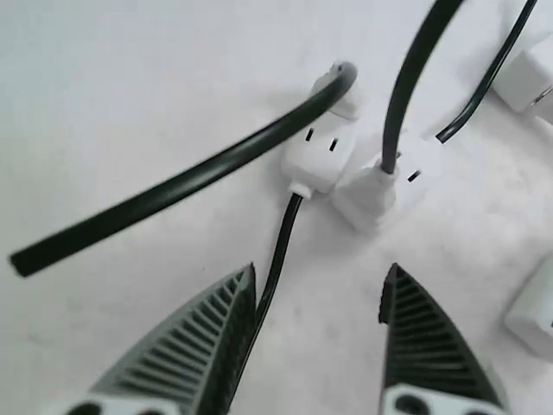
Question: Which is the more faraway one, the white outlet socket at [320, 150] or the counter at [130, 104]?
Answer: the counter

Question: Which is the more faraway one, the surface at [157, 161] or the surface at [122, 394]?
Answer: the surface at [157, 161]

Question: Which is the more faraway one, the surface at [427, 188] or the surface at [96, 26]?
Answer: the surface at [96, 26]

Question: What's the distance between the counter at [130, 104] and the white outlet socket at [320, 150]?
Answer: 112 mm

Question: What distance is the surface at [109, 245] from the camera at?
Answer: 199 mm

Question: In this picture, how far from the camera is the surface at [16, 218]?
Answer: 203 mm

